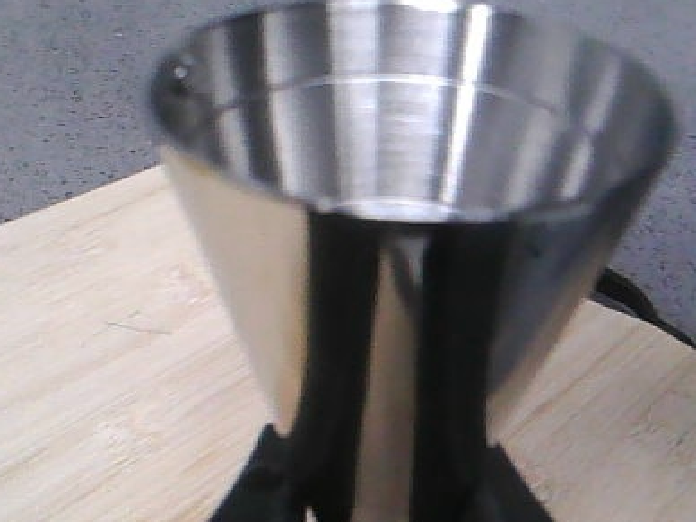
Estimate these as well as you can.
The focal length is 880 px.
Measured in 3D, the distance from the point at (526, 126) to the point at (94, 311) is 0.20 m.
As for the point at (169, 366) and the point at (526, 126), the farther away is the point at (169, 366).
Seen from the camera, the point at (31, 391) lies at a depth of 0.25 m.
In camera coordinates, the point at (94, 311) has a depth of 0.28 m.
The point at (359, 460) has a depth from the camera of 0.08 m.
